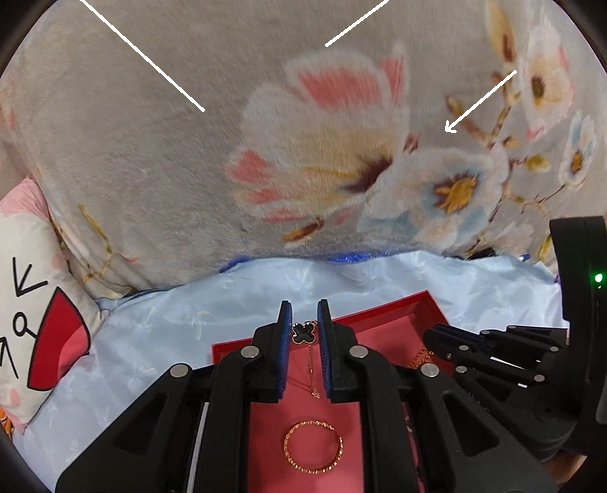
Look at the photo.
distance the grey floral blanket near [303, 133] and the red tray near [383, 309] Estimated: 19.1 cm.
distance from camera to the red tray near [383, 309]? Approximately 23.2 cm.
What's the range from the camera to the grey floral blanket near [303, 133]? 18.4 cm.
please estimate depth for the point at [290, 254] 30.2 cm from the camera.
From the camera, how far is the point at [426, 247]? Depth: 30.1 cm.
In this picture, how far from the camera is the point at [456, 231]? It's roughly 28.6 cm from the lens.
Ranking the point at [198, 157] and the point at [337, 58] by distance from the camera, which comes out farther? My answer is the point at [198, 157].
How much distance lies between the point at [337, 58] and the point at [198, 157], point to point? Somewhere around 15.0 cm.
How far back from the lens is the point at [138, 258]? Approximately 27.5 cm.
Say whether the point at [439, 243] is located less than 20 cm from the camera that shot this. no
